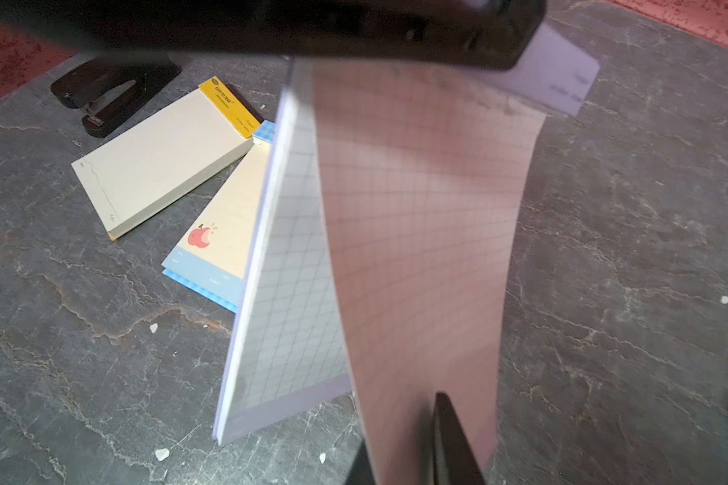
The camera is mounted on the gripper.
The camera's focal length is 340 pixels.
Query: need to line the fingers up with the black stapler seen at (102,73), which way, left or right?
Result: left
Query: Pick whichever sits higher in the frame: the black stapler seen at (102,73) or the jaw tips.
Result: the black stapler seen at (102,73)
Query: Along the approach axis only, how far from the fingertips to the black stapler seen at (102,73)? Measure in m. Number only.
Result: 0.277
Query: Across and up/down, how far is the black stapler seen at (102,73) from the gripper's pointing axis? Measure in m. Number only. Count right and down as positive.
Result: -0.285, -0.060
